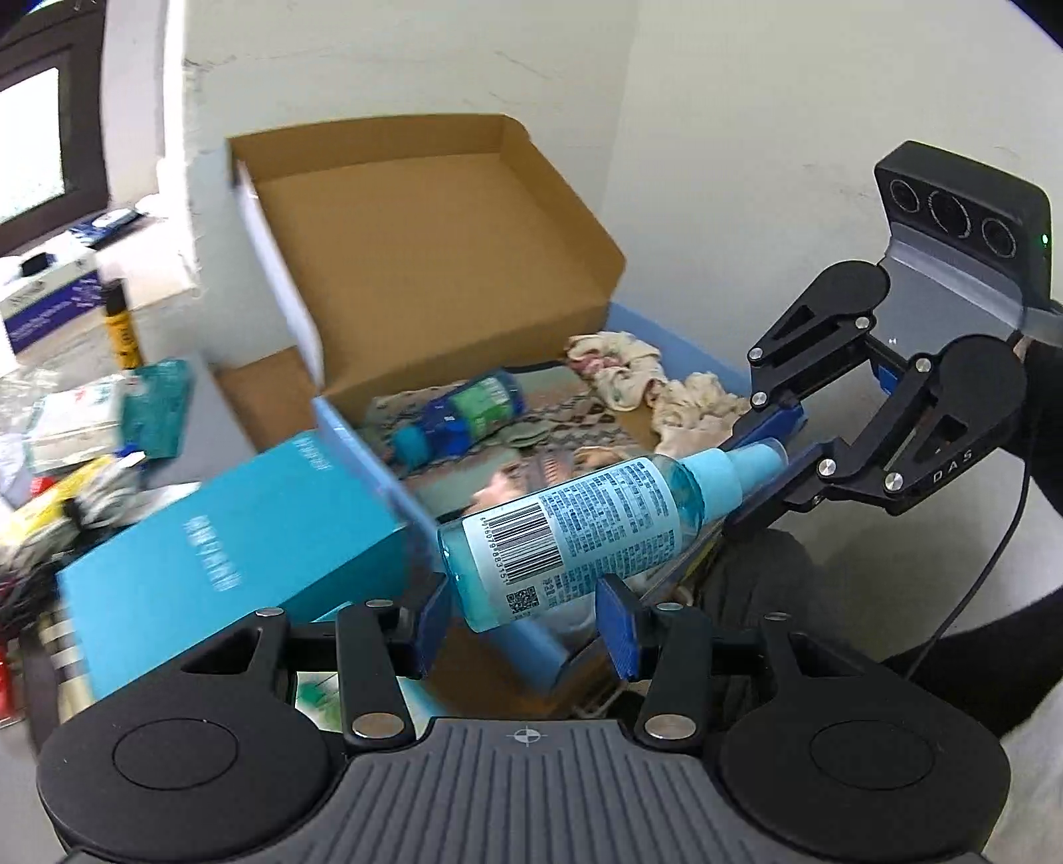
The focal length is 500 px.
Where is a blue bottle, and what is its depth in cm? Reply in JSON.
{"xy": [518, 559], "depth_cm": 14.4}
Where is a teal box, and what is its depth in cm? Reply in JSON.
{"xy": [289, 532], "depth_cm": 20.6}
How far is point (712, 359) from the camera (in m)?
0.450
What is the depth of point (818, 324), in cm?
18.5
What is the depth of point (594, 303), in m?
0.497
